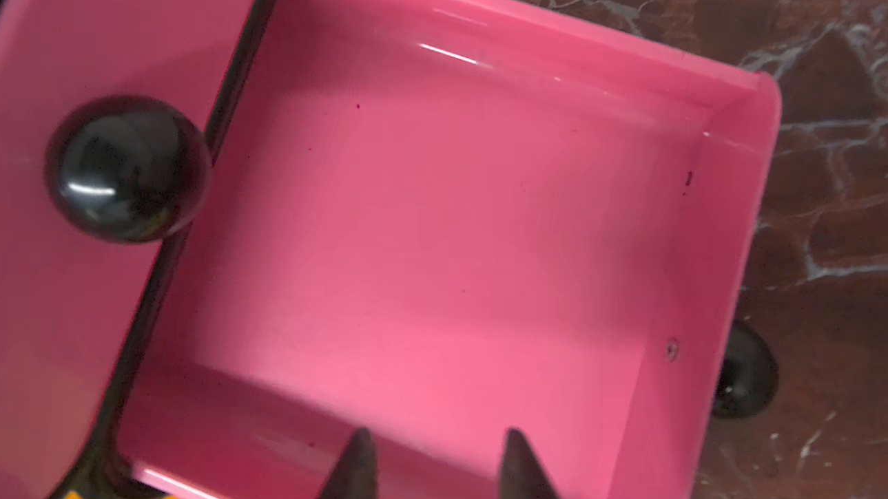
1. From the camera's view, if a tape measure were pulled out from the gripper to reach the round black knob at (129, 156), which way would it extend, left or right?
Left
2. Suppose a check flags an error unless the round black knob sits right of the gripper from the camera's view. Would the check pass?
No
